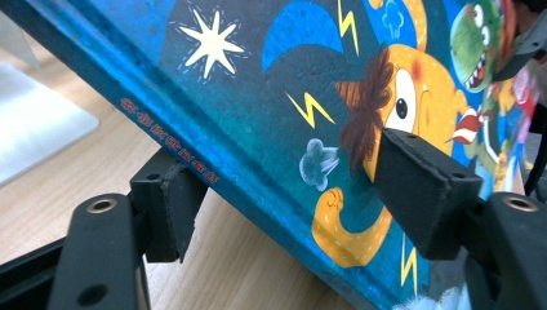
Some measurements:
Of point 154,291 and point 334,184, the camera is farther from point 154,291.
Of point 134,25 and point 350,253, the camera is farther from point 350,253.
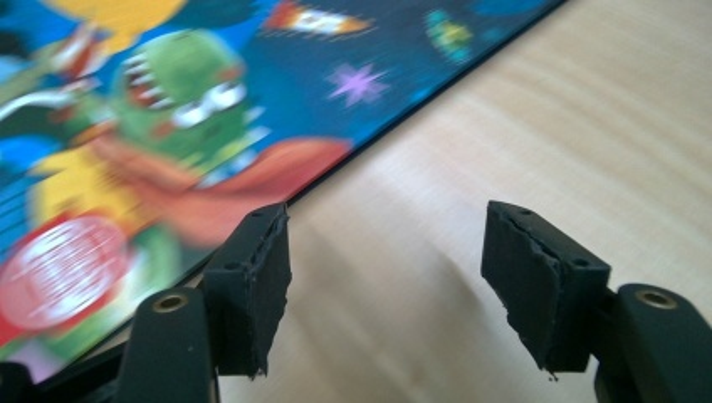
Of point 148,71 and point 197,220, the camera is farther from point 148,71.
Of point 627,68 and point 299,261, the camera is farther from point 627,68.
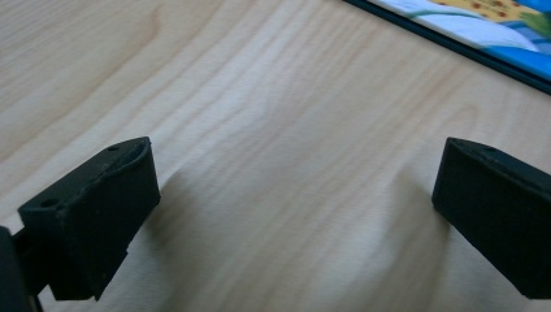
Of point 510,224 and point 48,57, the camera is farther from point 48,57.
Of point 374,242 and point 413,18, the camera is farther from point 413,18.
